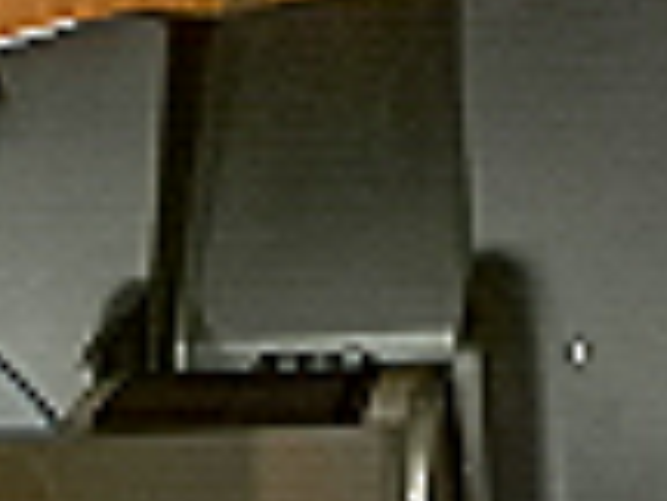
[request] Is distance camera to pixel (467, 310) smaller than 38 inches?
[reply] Yes
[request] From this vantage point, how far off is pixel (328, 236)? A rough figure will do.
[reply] Pixel (328, 236) sits 19 inches from the camera.
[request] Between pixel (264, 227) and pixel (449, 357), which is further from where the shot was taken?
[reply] Measured from the camera, the farther of pixel (449, 357) and pixel (264, 227) is pixel (264, 227).
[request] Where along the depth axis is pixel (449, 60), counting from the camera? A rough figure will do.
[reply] The z-distance from the camera to pixel (449, 60) is 19 inches.
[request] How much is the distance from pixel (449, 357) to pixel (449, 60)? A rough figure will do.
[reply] From pixel (449, 357) to pixel (449, 60) it is 7 inches.
